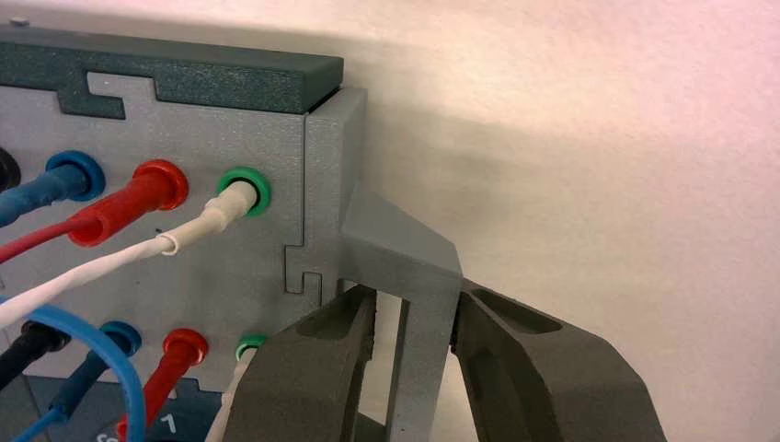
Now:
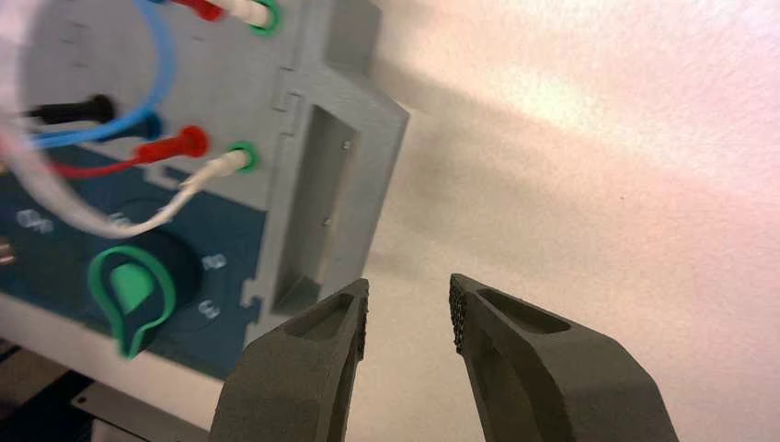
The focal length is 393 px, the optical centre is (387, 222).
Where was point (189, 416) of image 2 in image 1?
out of view
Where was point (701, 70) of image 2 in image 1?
out of view
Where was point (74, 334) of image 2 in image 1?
out of view
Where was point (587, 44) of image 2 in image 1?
out of view
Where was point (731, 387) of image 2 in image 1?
[570, 275]
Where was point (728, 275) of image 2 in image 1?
[528, 140]
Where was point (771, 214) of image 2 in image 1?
[550, 47]
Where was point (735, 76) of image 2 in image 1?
out of view
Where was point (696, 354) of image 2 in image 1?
[524, 248]
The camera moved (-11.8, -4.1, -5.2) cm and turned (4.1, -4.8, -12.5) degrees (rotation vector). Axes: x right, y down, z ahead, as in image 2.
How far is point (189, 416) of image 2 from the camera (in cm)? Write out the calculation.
Same point in image 1: out of view, so can't triangulate
Estimated depth ≈ 37.0 cm
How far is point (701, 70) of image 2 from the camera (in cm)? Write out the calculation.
Same point in image 1: out of view, so can't triangulate
Estimated depth ≈ 20.5 cm
